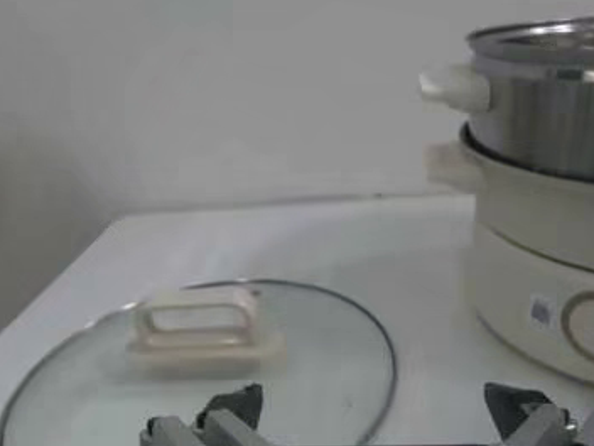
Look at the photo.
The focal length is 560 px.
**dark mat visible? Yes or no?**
No.

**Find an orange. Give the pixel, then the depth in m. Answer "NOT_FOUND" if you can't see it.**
NOT_FOUND

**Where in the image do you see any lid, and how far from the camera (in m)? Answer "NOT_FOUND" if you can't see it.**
(201,379), 0.416m

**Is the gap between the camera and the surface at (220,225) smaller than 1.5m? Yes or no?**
Yes.

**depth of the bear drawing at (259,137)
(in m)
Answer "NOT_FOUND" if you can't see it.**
NOT_FOUND

